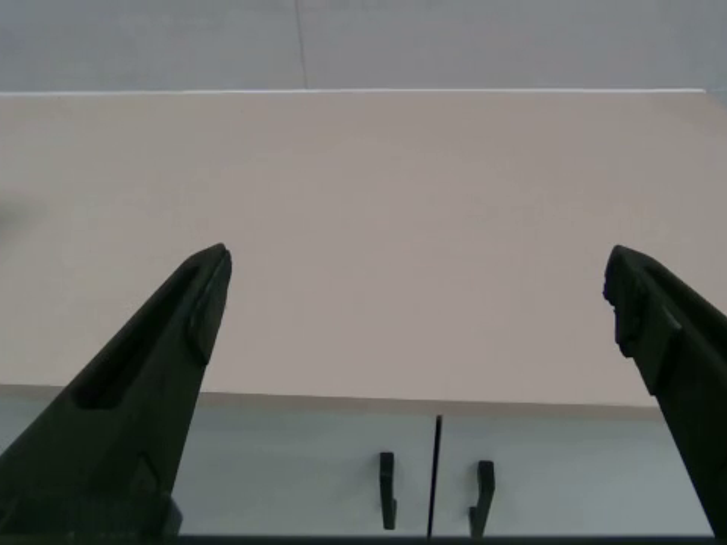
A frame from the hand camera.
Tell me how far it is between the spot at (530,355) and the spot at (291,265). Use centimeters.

Around 21.5 cm, point to point.

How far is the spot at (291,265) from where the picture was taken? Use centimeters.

It's 44.5 cm away.

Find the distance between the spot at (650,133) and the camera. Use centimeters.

That's 60.7 cm.

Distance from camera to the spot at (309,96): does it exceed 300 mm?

yes

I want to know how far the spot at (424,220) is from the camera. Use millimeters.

I'd estimate 487 mm.

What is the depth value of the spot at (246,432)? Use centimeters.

The spot at (246,432) sits about 41.4 cm away.

